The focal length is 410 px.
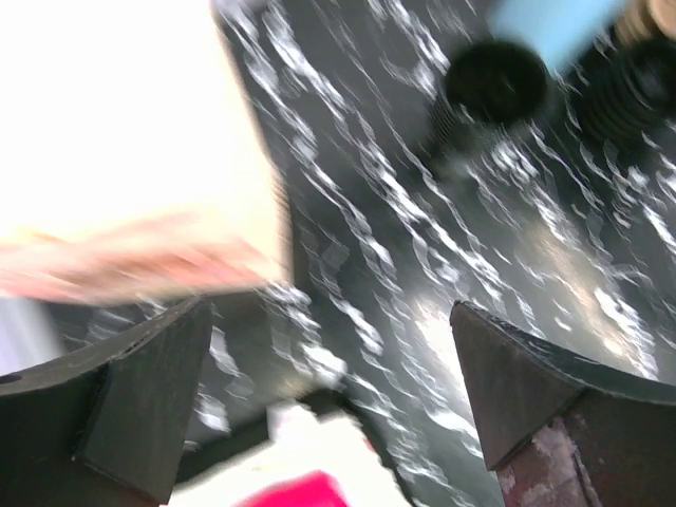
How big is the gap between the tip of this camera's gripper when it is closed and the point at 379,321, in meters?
0.296

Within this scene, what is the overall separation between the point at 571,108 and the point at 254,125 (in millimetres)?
370

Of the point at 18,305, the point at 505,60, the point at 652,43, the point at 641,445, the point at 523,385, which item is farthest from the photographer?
the point at 18,305

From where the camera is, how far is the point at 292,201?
0.457m

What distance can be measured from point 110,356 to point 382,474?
347mm

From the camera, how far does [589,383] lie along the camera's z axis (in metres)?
0.075

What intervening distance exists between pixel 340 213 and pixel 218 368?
20.9cm

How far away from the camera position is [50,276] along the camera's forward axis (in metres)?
0.262

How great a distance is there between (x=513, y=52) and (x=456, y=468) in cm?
39.4

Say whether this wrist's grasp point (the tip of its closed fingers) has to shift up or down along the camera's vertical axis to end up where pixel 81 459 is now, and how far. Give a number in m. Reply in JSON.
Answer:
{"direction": "down", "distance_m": 0.017}

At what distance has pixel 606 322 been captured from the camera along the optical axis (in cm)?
43.9

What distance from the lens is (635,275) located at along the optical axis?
447mm

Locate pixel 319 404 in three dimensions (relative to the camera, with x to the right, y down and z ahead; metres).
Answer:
(-0.019, 0.142, 0.399)

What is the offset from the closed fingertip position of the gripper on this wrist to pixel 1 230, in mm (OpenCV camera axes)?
(-146, -31, 29)

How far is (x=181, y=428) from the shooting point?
12.0 cm

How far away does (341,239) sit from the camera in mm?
451

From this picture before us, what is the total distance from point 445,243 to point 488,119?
13.3cm

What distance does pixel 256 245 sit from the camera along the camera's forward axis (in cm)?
28.2

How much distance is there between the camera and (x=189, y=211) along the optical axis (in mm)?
190

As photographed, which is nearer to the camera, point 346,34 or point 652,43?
point 652,43

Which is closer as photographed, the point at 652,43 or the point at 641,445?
the point at 641,445

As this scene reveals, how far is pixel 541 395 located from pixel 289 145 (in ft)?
1.387

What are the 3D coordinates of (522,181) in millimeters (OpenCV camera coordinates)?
(206, -86, 462)

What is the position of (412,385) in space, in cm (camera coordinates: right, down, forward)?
(7.6, 13.3, 42.8)

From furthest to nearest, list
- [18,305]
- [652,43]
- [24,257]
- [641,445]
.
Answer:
[18,305] > [652,43] > [24,257] > [641,445]

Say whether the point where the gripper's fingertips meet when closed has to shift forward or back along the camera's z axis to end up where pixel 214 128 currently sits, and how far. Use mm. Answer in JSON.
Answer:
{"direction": "forward", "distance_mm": 41}
